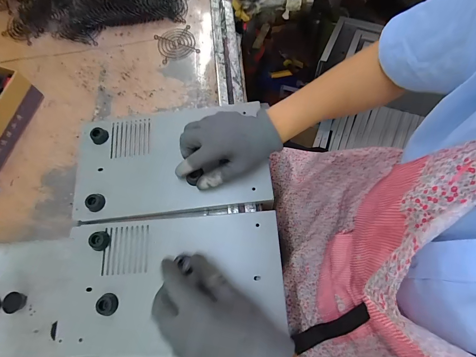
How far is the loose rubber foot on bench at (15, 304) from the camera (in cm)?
35.8
